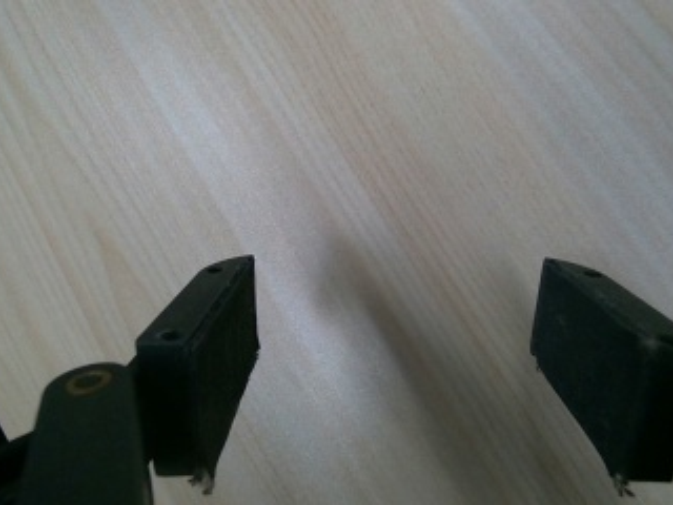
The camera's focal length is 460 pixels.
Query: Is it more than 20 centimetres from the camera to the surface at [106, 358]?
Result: nope
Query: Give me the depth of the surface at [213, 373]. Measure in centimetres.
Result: 7.6 centimetres
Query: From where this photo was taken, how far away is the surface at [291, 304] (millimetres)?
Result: 129 millimetres
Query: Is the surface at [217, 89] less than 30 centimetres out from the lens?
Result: yep
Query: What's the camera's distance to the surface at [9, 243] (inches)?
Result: 5.9 inches
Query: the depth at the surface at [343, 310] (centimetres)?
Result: 12.5 centimetres
